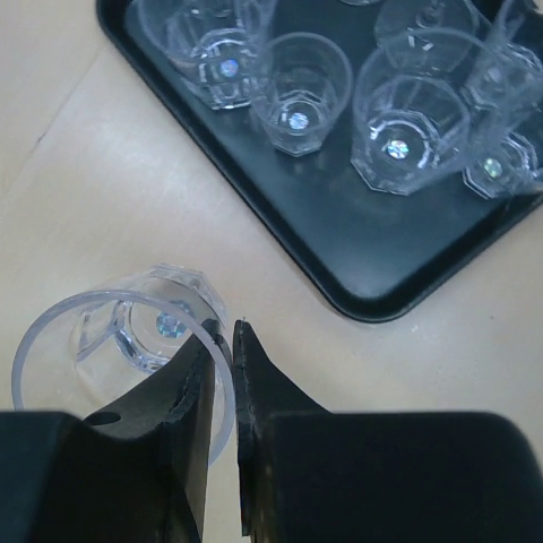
<question>To move the black tray at (376, 251) farther from the middle of the picture, which way would it have to go, right or left?</question>
<answer>right</answer>
<question>Suppose the black tray at (376, 251) gets bumped rightward in the photo. Does that move it toward the centre?</question>
<answer>no</answer>
